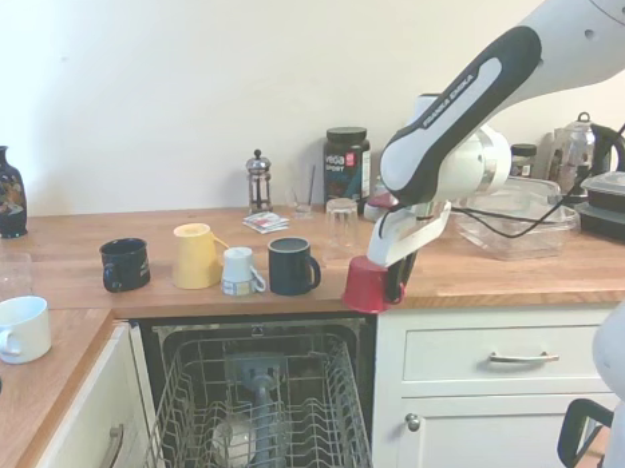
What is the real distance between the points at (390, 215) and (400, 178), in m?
0.125
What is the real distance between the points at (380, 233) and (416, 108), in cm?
18.7
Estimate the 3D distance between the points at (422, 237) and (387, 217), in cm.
12.0
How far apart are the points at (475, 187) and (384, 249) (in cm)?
16.0
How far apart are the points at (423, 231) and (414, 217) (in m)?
0.060
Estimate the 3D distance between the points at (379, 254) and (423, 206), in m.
0.100
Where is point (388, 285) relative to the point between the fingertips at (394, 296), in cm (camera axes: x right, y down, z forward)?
-1.4, -2.0, -1.7
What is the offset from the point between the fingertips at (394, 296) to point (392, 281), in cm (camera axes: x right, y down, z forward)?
-1.0, -2.7, -2.8
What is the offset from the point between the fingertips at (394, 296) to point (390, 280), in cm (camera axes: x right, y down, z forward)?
-1.4, -2.9, -2.5
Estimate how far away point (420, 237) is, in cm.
88.2
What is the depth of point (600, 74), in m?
0.543
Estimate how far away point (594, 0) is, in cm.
49.6
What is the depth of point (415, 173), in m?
0.671
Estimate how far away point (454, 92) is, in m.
0.613
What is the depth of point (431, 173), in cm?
66.3
